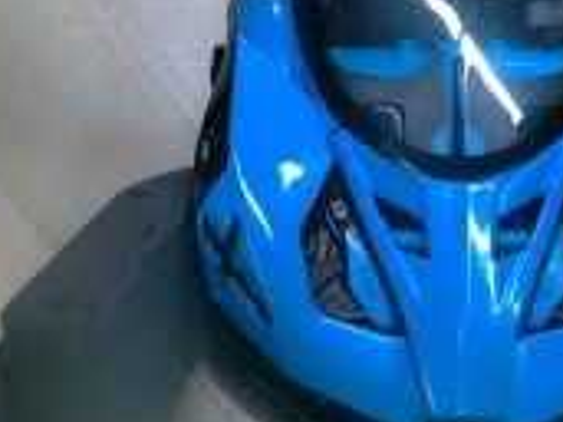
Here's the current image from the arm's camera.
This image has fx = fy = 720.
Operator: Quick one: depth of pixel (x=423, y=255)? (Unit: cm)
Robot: 7.4 cm
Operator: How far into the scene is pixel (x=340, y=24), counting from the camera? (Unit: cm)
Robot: 8.2 cm
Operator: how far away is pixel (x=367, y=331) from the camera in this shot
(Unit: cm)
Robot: 7.3 cm
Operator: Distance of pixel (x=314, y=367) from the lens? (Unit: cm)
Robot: 7.4 cm
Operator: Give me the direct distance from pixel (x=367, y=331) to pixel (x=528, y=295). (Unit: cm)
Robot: 1.7 cm
